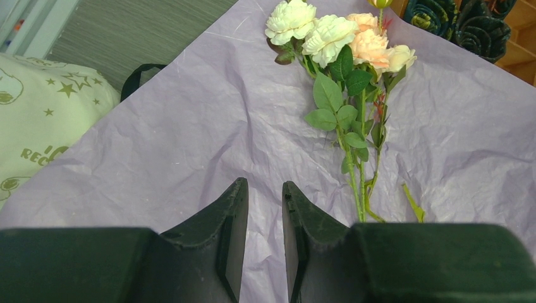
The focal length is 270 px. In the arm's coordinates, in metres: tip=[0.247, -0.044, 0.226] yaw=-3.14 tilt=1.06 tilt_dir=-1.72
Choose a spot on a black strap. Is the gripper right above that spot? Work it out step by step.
Black strap: pixel (131, 85)
Spot straight below the gripper: (224, 193)
Gap right in the image ≈ -0.112 m
Gap up in the image ≈ 0.118 m
Image right, in the arm's axes = (cos(yaw), sin(yaw)) = (cos(-3.14), sin(-3.14)) = (-1.000, -0.002)
Image up, in the arm's axes = (-sin(yaw), cos(yaw)) = (0.002, -1.000)
Move = gap right · image right + gap up · image up = -0.112 · (-1.000, -0.002) + 0.118 · (0.002, -1.000) = (0.112, -0.118) m
New position = tip + move = (0.247, -0.044) + (0.112, -0.118) = (0.359, -0.162) m
Length of the move = √(0.112² + (-0.118)²) = 0.163 m
Lined up (within 0.02 m)? 0.163 ≥ 0.02, so no
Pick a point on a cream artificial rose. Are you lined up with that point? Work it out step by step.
Cream artificial rose: pixel (289, 23)
Spot straight below the gripper: (224, 193)
Gap right in the image ≈ 0.071 m
Gap up in the image ≈ 0.215 m
Image right, in the arm's axes = (cos(yaw), sin(yaw)) = (cos(-3.14), sin(-3.14)) = (-1.000, -0.002)
Image up, in the arm's axes = (-sin(yaw), cos(yaw)) = (0.002, -1.000)
Move = gap right · image right + gap up · image up = 0.071 · (-1.000, -0.002) + 0.215 · (0.002, -1.000) = (-0.071, -0.215) m
New position = tip + move = (0.247, -0.044) + (-0.071, -0.215) = (0.176, -0.259) m
Length of the move = √((-0.071)² + (-0.215)²) = 0.226 m
Lined up (within 0.02 m)? 0.226 ≥ 0.02, so no
